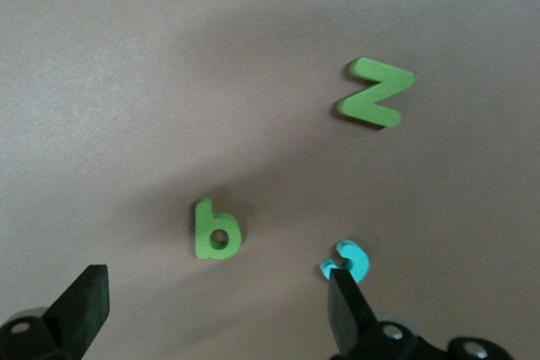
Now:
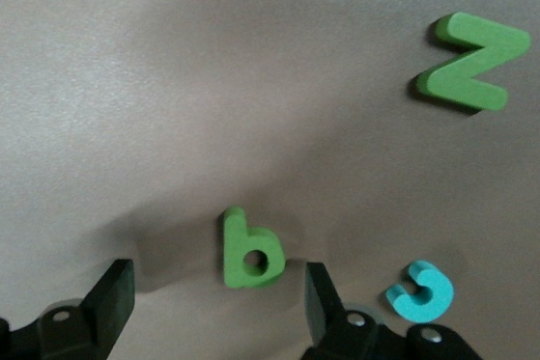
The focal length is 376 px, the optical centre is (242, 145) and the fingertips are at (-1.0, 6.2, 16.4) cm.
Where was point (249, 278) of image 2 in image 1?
[214, 251]
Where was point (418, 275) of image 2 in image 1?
[342, 249]
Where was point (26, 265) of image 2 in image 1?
[42, 242]
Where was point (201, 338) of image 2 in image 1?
[177, 298]
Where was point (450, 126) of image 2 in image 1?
[362, 138]
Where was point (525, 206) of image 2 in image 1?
[420, 198]
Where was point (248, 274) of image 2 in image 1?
[214, 248]
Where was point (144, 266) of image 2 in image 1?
[133, 242]
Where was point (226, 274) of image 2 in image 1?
[197, 248]
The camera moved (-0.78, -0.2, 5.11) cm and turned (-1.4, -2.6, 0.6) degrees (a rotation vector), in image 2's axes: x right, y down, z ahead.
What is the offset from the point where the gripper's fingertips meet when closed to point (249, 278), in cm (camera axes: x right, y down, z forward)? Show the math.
In image 1: (214, 251)
Lens distortion: small
Corrected for the turn = (214, 251) rotated by (1.4, 2.6, -0.6) degrees = (232, 241)
Parallax in y = 241 - 278 = -37 px
Pixels from centre = 241 - 145 = 96 px
Depth = (focal length * move down - pixels from centre * move ahead) / parallax = (376 * (-0.2) - 96 * 5.11) / (-37) = (-75.2 - 490.56) / (-37) = -565.76 / (-37) = 15.3 cm
Right of the camera = (x - centre x) * depth / focal length = (249 - 242) * 15.3 / 376 = 0.3 cm
Down from the camera = (y - centre y) * depth / focal length = (278 - 145) * 15.3 / 376 = 5.4 cm
Offset = (right, down, depth) - fingertips = (0.3, 5.4, 15.3) - (-1.0, 6.2, 16.4) = (1.3, -0.8, -1.1) cm
Between the fingers? yes
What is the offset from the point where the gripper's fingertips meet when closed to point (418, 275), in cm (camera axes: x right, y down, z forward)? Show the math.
In image 1: (342, 249)
Lens distortion: small
Corrected for the turn = (342, 249) rotated by (1.4, 2.6, -0.6) degrees = (361, 239)
Parallax in x = 361 - 418 = -57 px
Pixels from centre = 361 - 242 = 119 px
Depth = (focal length * move right - pixels from centre * move ahead) / parallax = (376 * (-0.78) - 119 * 5.11) / (-57) = (-293.28 - 608.09) / (-57) = -901.37 / (-57) = 15.8 cm
Right of the camera = (x - centre x) * depth / focal length = (418 - 242) * 15.8 / 376 = 7.4 cm
Down from the camera = (y - centre y) * depth / focal length = (275 - 145) * 15.8 / 376 = 5.5 cm
Offset = (right, down, depth) - fingertips = (7.4, 5.5, 15.8) - (-1.0, 6.2, 16.4) = (8.4, -0.7, -0.6) cm
Between the fingers? no
